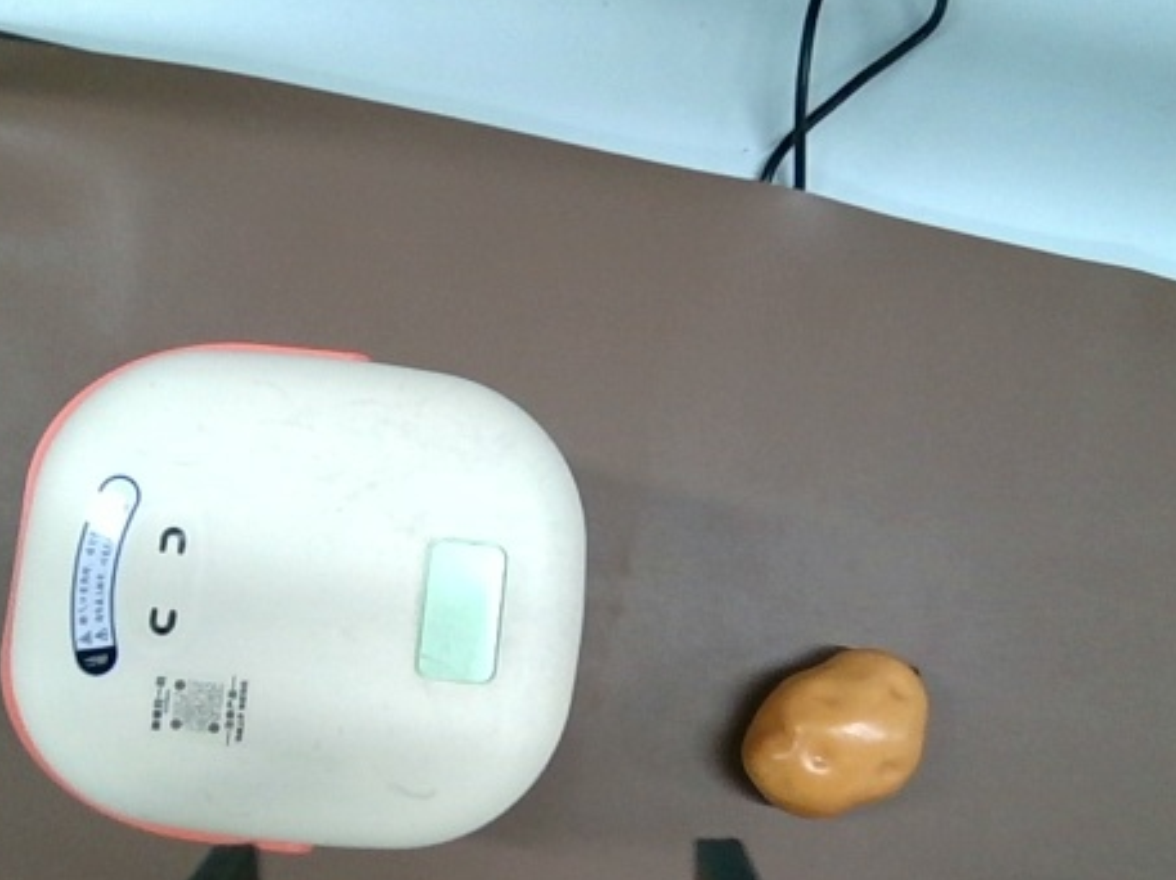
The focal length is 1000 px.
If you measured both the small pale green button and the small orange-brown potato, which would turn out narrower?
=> The small pale green button.
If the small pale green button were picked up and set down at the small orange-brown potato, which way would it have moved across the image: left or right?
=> Right.
